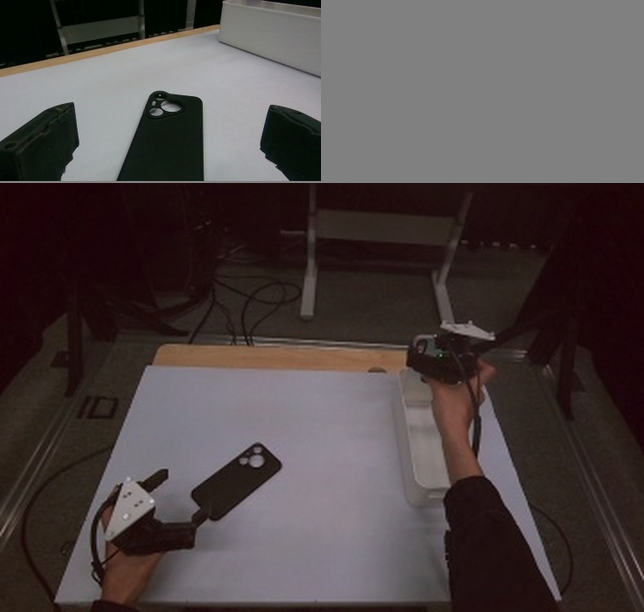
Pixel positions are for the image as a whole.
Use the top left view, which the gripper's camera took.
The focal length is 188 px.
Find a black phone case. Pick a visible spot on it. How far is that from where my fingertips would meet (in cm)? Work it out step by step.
Where the fingertips would meet: at (168, 116), depth ≈ 11.4 cm
Black phone case: at (165, 147), depth ≈ 19.8 cm
Ahead = object depth - fingertip depth = 19.8 - 11.4 = 8.4 cm
Right of the fingertips ≈ 0.4 cm
Down from the fingertips ≈ 3.8 cm
Total distance = sqrt(ahead^2 + right^2 + down^2) = sqrt(8.4^2 + 0.4^2 + 3.8^2) = 9.2 cm
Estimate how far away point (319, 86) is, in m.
0.315
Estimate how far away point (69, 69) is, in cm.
37.0
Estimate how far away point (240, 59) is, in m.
0.408
